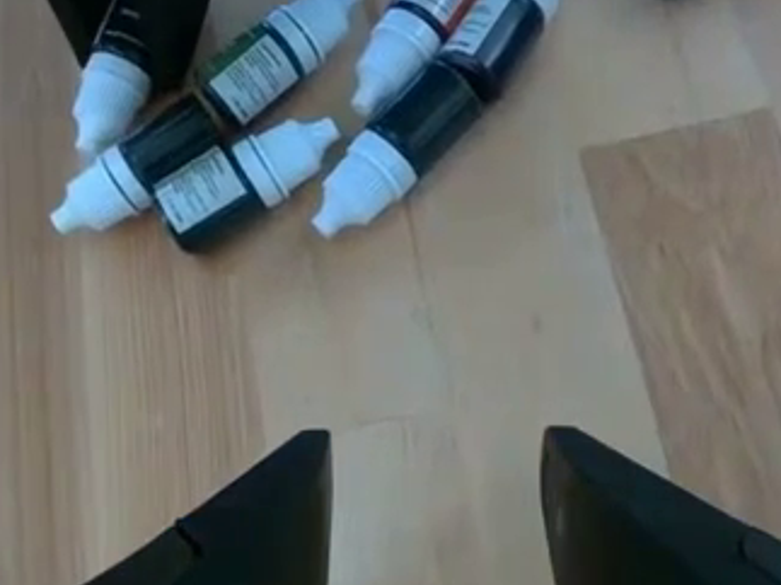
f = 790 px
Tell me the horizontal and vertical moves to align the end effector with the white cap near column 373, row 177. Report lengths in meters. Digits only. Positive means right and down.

[-0.010, -0.027]

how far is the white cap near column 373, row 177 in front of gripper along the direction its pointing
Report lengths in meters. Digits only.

0.089

